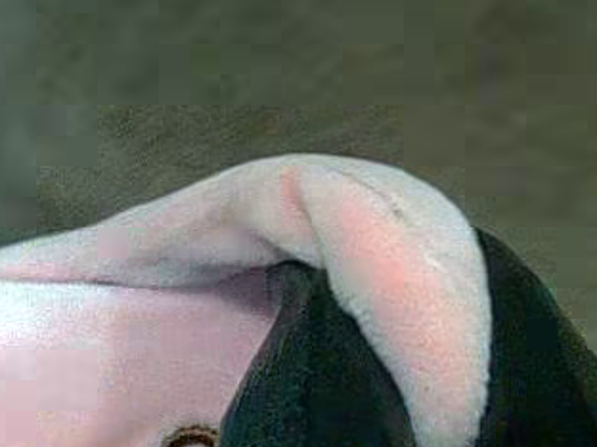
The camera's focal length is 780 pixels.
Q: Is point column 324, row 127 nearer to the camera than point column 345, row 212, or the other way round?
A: point column 345, row 212
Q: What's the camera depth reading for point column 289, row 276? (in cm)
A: 8.2 cm
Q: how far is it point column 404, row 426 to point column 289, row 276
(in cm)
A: 2.3 cm
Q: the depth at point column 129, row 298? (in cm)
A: 11.3 cm
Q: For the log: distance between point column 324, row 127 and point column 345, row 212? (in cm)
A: 5.5 cm
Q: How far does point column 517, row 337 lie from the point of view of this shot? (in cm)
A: 6.6 cm
